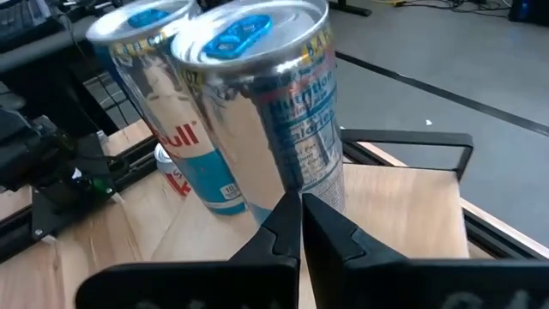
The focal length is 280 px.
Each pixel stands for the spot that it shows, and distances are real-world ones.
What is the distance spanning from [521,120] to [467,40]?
0.930 m

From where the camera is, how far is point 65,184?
0.411 metres

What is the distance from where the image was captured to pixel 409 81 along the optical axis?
6.172 feet

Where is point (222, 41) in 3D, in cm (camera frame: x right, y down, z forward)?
(-2.1, -4.1, 10.0)

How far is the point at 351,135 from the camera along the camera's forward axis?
0.629ft

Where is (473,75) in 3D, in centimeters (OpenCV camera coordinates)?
(126.2, -51.4, 178.4)

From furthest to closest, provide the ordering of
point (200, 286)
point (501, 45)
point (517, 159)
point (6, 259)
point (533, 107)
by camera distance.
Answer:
point (501, 45), point (533, 107), point (517, 159), point (6, 259), point (200, 286)

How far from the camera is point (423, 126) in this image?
1576mm

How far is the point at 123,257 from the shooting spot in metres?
0.372

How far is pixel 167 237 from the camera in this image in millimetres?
201

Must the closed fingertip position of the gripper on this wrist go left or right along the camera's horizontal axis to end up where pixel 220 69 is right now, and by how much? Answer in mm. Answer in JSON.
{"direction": "left", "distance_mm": 30}

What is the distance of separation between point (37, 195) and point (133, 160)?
0.153 metres

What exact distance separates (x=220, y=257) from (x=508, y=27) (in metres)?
2.789

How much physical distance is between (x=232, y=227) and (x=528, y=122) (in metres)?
1.833

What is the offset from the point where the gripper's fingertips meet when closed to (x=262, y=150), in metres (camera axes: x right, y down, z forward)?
(-0.018, -0.020, 0.004)

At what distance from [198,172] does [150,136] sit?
0.416 m

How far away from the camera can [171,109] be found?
13.6 centimetres

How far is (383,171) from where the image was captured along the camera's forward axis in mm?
204

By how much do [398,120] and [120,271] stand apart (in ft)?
5.862

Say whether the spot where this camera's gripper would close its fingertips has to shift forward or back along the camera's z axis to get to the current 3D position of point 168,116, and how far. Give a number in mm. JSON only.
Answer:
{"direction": "forward", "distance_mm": 30}

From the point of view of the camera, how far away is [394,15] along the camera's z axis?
8.610 feet

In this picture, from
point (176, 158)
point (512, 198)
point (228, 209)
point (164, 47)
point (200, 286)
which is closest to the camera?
point (200, 286)

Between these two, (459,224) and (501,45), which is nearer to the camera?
(459,224)

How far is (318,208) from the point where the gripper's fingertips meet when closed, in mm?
23

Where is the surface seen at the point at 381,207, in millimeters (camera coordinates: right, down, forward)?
(68, 35, 184)

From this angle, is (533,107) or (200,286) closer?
(200,286)
